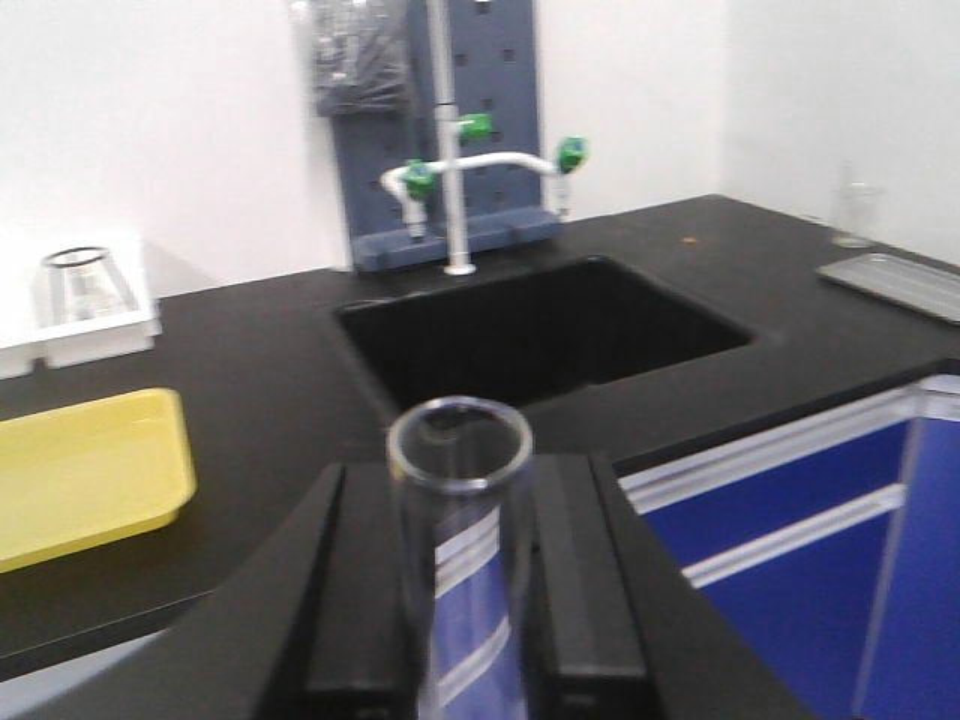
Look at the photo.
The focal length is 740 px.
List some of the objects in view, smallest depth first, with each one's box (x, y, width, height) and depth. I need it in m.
clear glass: [387, 396, 145, 324], 0.100 m
yellow tray: [0, 388, 195, 185], 0.793 m
blue panel: [645, 423, 263, 143], 0.877 m
blue cabinet: [621, 376, 339, 344], 0.994 m
blue panel: [704, 516, 184, 204], 1.032 m
clear glass: [42, 246, 94, 78], 1.072 m
gray metal tray: [818, 254, 142, 70], 1.103 m
blue panel: [862, 420, 98, 300], 1.177 m
white faucet: [380, 0, 206, 276], 1.191 m
clear glass: [831, 182, 53, 67], 1.259 m
blue panel: [332, 0, 228, 270], 1.287 m
black sink: [338, 258, 412, 150], 1.290 m

